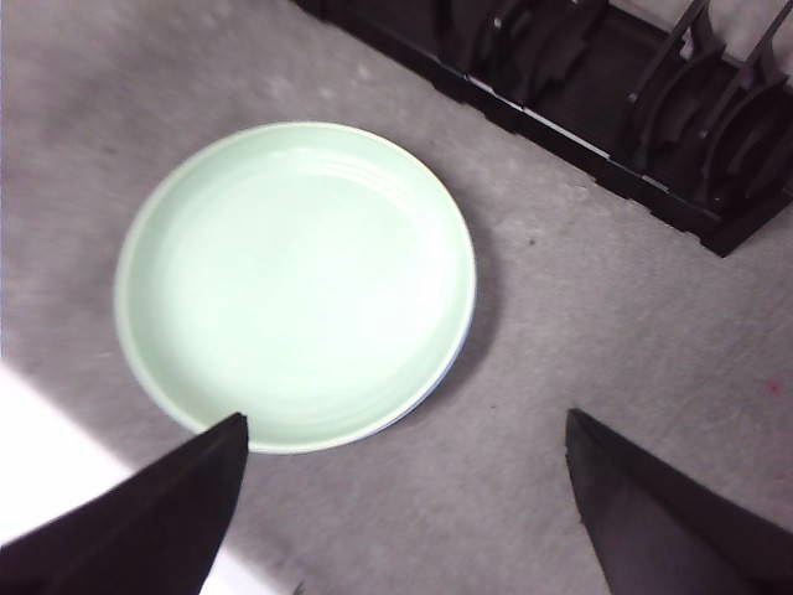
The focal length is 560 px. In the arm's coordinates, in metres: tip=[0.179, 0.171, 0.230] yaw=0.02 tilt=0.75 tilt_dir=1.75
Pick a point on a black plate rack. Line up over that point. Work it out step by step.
Black plate rack: at (682, 127)
Where the gripper would land: (458, 480)
Offset right in the image ≈ 0.144 m
Offset up in the image ≈ 0.209 m
Image right, in the arm's axes = (cos(yaw), sin(yaw)) = (cos(0.02), sin(0.02)) = (1.000, 0.020)
Image up, in the arm's axes = (-sin(yaw), cos(yaw)) = (-0.020, 1.000)
Move = offset right × image right + offset up × image up = 0.144 × (1.000, 0.020) + 0.209 × (-0.020, 1.000) = (0.140, 0.212) m
Goal = tip + move = (0.179, 0.171) + (0.140, 0.212) = (0.319, 0.383) m
Length of the move = √(0.140² + 0.212²) = 0.254 m
Lined up already (within 0.02 m)? 0.254 ≥ 0.02, so no
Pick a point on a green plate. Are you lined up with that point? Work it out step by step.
Green plate: at (295, 279)
Where the gripper would land: (458, 480)
Offset right in the image ≈ -0.099 m
Offset up in the image ≈ 0.119 m
Image right, in the arm's axes = (cos(yaw), sin(yaw)) = (cos(0.02), sin(0.02)) = (1.000, 0.020)
Image up, in the arm's axes = (-sin(yaw), cos(yaw)) = (-0.020, 1.000)
Move = offset right × image right + offset up × image up = -0.099 × (1.000, 0.020) + 0.119 × (-0.020, 1.000) = (-0.101, 0.117) m
Goal = tip + move = (0.179, 0.171) + (-0.101, 0.117) = (0.078, 0.288) m
Length of the move = √((-0.101)² + 0.117²) = 0.155 m
Lined up (within 0.02 m)? 0.155 ≥ 0.02, so no
